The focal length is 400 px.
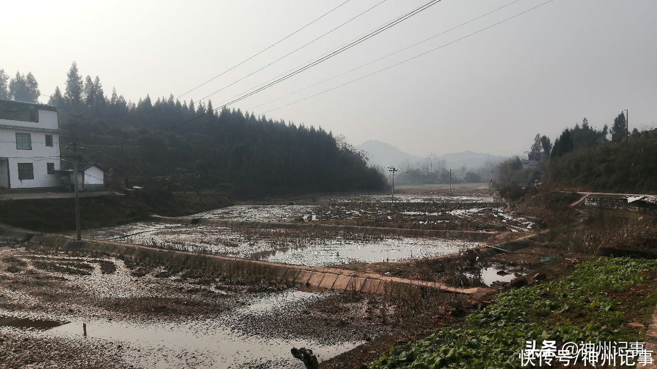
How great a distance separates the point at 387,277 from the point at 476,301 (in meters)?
3.69

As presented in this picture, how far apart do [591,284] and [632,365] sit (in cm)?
420

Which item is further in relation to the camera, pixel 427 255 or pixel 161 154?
pixel 161 154

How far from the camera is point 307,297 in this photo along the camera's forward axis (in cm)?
1134

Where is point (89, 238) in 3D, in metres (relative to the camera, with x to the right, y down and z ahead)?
(-14.28, 3.24, 23.97)

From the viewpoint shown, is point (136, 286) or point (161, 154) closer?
point (136, 286)

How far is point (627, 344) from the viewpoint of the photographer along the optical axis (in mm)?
4484

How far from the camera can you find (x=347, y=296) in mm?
11109

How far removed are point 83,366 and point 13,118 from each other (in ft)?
120

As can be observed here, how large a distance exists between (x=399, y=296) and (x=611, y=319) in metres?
5.30

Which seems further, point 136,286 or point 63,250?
point 63,250

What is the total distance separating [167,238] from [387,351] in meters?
21.0

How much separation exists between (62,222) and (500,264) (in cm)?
2961

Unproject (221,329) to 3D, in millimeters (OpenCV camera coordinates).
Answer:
(-2351, 3190, 8844)

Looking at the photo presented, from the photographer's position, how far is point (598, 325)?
5.29 meters

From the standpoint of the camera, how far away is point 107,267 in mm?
15852

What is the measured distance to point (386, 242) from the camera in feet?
72.5

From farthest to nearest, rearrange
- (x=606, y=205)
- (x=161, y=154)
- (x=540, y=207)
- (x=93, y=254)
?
(x=161, y=154), (x=540, y=207), (x=606, y=205), (x=93, y=254)

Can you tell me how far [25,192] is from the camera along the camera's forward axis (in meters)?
34.2

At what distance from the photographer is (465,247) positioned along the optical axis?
19703 millimetres

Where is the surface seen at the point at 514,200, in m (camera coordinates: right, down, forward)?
(22.57, 1.93, 48.62)

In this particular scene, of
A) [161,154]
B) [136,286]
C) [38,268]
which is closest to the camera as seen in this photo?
[136,286]

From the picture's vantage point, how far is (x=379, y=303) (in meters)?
10.4
